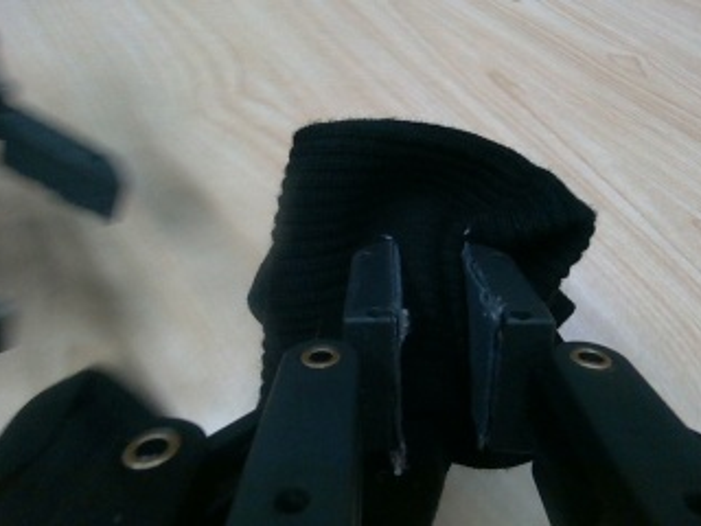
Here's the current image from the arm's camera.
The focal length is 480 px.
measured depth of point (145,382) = 6.9 inches
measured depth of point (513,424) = 3.0 inches
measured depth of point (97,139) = 9.5 inches
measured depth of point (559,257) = 3.6 inches
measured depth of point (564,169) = 8.0 inches
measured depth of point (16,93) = 10.5 inches
